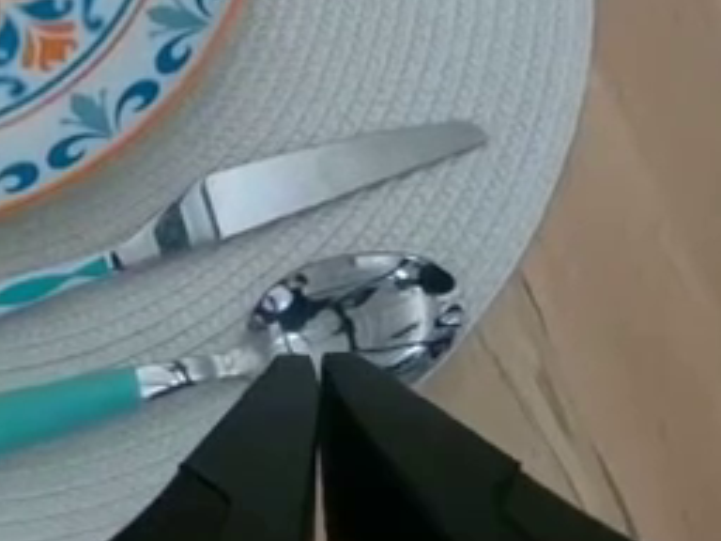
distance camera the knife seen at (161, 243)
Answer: about 23.9 centimeters
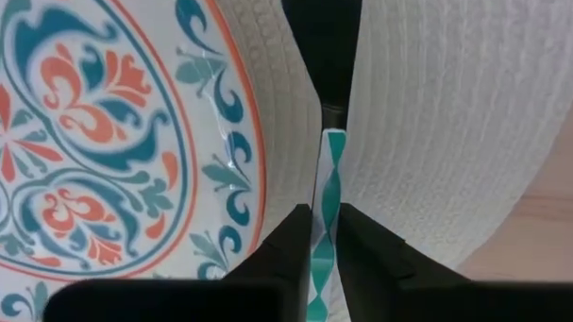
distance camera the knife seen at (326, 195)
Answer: about 9.8 centimeters
